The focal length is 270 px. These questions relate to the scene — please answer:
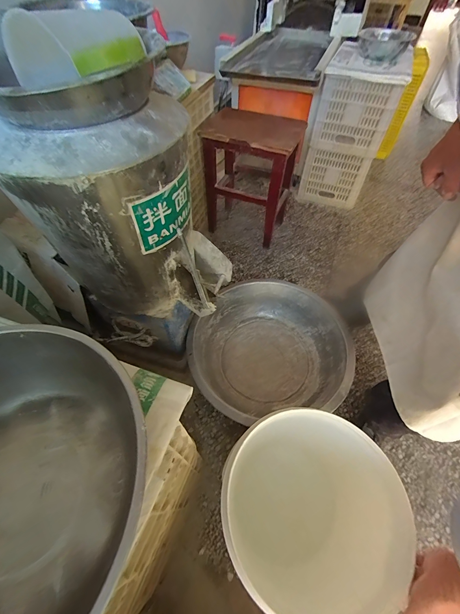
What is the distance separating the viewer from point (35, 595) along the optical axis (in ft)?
0.75

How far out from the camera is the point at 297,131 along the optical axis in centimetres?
98.6

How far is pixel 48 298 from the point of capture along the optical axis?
734 millimetres

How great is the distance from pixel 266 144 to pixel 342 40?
97.1 cm

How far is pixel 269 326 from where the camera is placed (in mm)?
1084

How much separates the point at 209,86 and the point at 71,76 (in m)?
0.69

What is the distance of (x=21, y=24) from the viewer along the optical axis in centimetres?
34.6

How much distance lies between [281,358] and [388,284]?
473mm

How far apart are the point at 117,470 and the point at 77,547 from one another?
6.5cm

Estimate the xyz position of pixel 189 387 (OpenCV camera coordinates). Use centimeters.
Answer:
(-5.3, 10.5, 34.7)

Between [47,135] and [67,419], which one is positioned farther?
[47,135]

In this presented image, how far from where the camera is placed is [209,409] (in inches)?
34.88

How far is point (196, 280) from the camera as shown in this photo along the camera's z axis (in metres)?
0.61

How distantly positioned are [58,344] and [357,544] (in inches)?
28.37

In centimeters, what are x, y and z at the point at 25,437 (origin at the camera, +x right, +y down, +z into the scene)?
(-23.3, 14.8, 30.4)

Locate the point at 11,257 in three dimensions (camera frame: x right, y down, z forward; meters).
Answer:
(-0.511, -0.115, 0.625)

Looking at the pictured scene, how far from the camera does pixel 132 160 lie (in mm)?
398

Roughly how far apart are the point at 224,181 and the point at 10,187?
3.680 ft

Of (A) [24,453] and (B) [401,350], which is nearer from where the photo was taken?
(A) [24,453]

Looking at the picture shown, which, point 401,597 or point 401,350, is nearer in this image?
point 401,597

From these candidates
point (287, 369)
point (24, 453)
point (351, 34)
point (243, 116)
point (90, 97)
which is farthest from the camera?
point (351, 34)

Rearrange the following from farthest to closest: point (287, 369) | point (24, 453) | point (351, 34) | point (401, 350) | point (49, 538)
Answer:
point (351, 34) → point (287, 369) → point (401, 350) → point (24, 453) → point (49, 538)

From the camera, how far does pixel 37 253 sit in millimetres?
737
